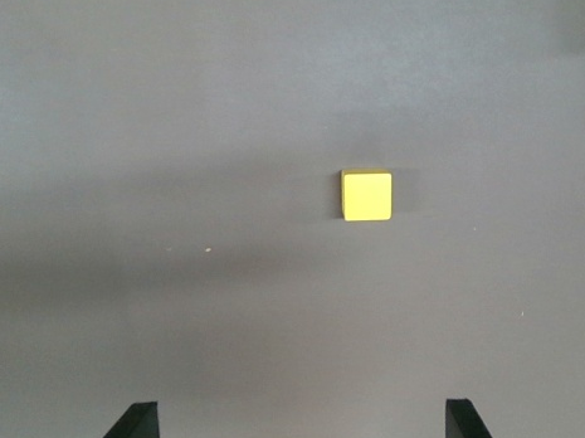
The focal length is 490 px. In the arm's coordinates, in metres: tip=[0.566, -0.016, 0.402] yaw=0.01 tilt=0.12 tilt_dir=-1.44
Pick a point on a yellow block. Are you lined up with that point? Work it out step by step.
Yellow block: pixel (364, 186)
Where the gripper would land: (316, 200)
Offset right in the image ≈ 0.051 m
Offset up in the image ≈ 0.021 m
Image right, in the arm's axes = (cos(yaw), sin(yaw)) = (cos(0.01), sin(0.01)) = (1.000, 0.010)
Image up, in the arm's axes = (-sin(yaw), cos(yaw)) = (-0.010, 1.000)
Move = offset right × image right + offset up × image up = 0.051 × (1.000, 0.010) + 0.021 × (-0.010, 1.000) = (0.051, 0.022) m
Target = tip + move = (0.566, -0.016) + (0.051, 0.022) = (0.617, 0.006) m
Length of the move = √(0.051² + 0.022²) = 0.056 m
Lined up (within 0.02 m)? 0.056 ≥ 0.02, so no
